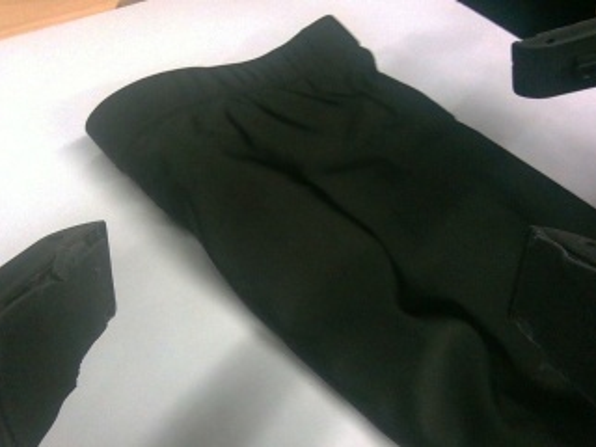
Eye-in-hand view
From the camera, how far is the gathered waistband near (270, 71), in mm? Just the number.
224
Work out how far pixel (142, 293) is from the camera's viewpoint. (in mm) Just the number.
156
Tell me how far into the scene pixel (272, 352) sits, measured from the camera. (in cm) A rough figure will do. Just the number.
16
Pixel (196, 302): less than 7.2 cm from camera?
Nope
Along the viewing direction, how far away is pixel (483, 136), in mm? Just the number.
257
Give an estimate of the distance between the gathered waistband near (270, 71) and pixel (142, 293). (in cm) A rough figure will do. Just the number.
14
